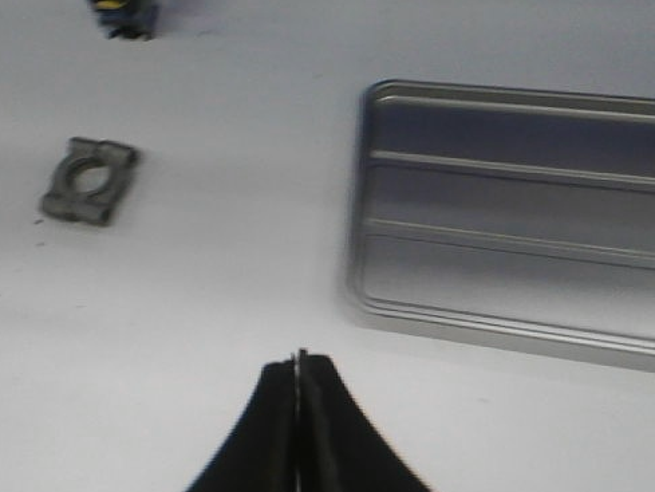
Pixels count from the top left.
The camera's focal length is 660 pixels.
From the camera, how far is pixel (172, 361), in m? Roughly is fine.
The depth is 0.33 m.
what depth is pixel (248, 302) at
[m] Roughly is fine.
The camera is 0.35 m from pixel (248, 302).
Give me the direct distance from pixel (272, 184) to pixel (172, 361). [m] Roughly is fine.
0.11 m
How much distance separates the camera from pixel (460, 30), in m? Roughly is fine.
0.42 m, roughly.
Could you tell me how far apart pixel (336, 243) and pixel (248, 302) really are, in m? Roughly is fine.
It's about 0.06 m.
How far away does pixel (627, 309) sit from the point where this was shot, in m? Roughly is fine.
0.34 m or so.
